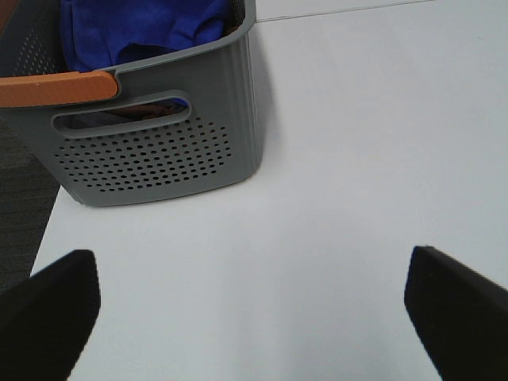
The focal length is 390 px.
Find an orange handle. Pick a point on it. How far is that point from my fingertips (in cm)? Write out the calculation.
Where the fingertips would meet: pixel (252, 276), depth ≈ 12.1 cm
Orange handle: pixel (60, 86), depth ≈ 30.7 cm
Ahead = object depth − fingertip depth = 30.7 − 12.1 = 18.6 cm
Right of the fingertips ≈ -14.9 cm
Down from the fingertips ≈ -9.9 cm
Total distance = √(ahead² + right² + down²) = √(18.6² + (-14.9)² + (-9.9)²) = 25.8 cm
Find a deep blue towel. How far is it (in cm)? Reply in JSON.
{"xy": [140, 28], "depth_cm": 56.3}
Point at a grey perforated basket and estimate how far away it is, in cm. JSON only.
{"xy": [159, 151], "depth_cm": 39.0}
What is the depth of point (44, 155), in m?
0.386
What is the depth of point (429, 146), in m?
0.474
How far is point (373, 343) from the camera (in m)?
0.339
